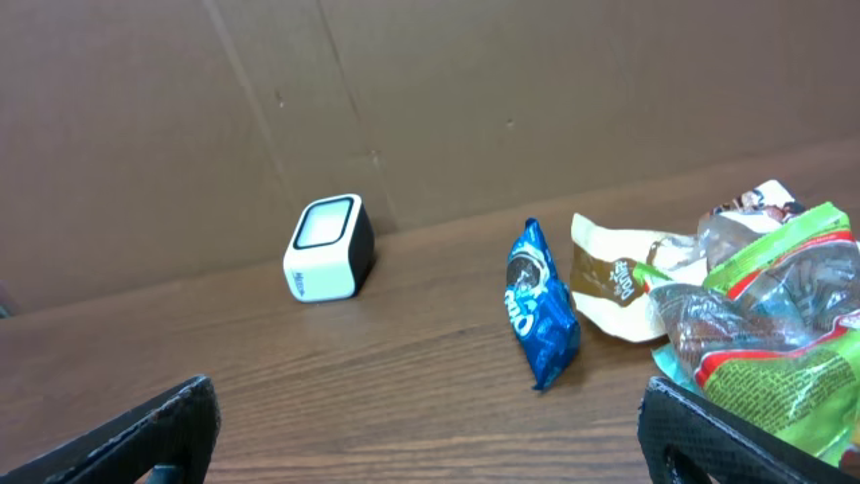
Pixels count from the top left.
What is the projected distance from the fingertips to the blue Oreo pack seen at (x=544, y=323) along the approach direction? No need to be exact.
20 centimeters
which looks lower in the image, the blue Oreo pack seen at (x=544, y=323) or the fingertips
the fingertips
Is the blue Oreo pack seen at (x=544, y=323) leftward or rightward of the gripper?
right
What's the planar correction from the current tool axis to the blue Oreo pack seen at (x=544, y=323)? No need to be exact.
right 9 centimeters, down 12 centimeters
